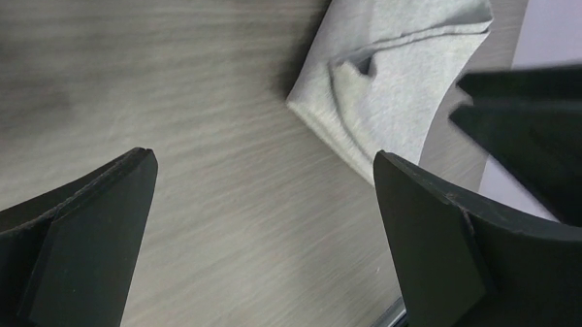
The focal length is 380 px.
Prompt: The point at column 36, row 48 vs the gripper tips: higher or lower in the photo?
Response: Higher

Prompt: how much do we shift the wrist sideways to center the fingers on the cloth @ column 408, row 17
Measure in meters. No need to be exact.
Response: 0.13 meters right

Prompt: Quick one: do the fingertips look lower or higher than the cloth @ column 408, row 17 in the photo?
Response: Lower

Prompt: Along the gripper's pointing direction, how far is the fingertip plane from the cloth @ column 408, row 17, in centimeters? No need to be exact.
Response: Roughly 20 centimeters

